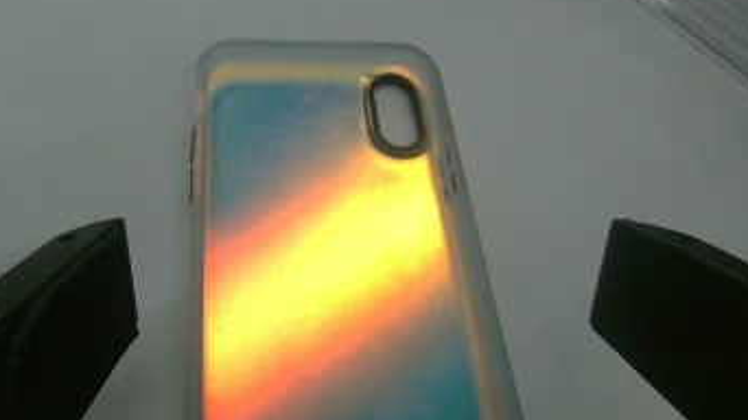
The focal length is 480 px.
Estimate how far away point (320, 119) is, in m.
0.145
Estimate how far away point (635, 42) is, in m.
0.179
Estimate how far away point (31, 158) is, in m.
0.128
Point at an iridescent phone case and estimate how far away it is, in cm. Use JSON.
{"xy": [355, 392], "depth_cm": 11.1}
